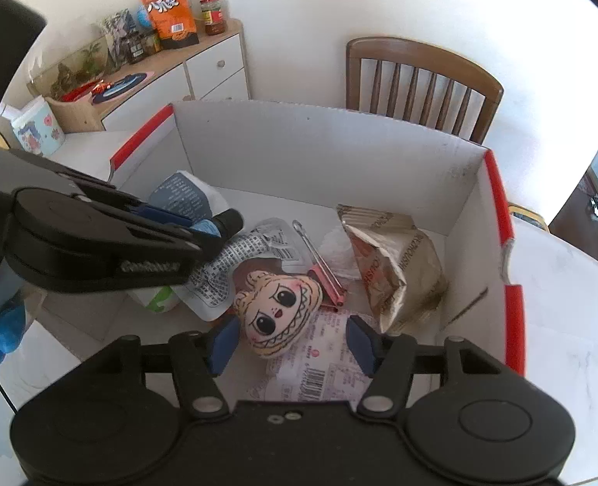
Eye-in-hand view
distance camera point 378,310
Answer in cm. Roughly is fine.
18
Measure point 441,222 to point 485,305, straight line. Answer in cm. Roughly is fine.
12
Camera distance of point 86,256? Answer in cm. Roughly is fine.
7
